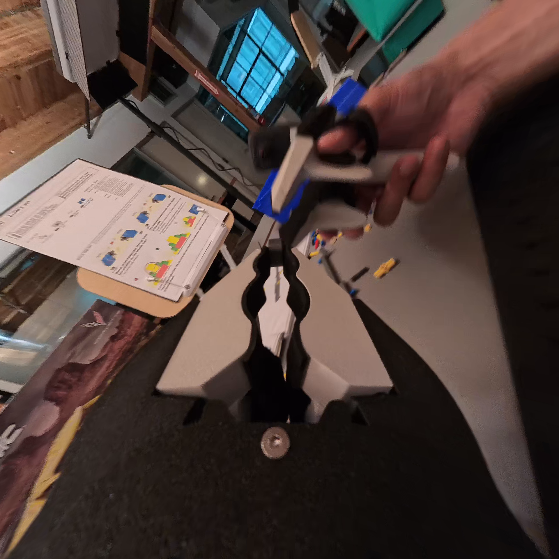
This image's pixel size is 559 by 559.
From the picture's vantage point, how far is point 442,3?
57.8 centimetres

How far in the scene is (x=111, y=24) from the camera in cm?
65.1

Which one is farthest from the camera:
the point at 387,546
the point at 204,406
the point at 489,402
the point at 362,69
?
the point at 362,69

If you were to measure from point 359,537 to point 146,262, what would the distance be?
1.938 feet

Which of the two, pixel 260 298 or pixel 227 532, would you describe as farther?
pixel 260 298

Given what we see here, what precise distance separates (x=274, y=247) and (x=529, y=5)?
0.239m

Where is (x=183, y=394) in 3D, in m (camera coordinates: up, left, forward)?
(-0.031, 0.026, 0.063)

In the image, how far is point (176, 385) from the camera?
2.54 inches

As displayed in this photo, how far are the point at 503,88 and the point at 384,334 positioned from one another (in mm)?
233

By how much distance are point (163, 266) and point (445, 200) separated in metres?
0.528

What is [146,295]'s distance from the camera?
19.68 inches

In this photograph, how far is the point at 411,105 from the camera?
0.610 ft

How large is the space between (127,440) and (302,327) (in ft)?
0.181

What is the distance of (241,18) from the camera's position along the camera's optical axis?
4773 millimetres

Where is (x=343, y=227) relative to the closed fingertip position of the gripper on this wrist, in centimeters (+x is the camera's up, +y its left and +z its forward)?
(2.6, -5.0, 3.1)

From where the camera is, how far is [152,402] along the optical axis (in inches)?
2.39

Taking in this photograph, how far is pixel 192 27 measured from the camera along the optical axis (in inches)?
172.53

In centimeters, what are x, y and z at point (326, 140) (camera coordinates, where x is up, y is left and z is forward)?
(9.6, -3.3, 16.2)

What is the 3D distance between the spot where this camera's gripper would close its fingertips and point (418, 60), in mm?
670

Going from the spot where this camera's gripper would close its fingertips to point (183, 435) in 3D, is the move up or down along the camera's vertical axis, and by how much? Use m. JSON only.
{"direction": "down", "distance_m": 0.048}

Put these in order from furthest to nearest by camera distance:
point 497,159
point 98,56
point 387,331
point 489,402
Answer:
point 98,56 > point 497,159 > point 489,402 > point 387,331

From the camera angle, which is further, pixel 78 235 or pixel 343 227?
pixel 78 235

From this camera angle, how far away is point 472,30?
0.586ft

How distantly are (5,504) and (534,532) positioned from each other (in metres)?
0.491

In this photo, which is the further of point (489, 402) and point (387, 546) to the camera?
point (489, 402)

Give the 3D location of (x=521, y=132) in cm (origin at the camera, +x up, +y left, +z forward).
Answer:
(12.2, -20.0, 19.4)

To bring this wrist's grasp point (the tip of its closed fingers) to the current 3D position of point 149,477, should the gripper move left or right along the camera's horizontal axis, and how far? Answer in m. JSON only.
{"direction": "left", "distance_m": 0.025}
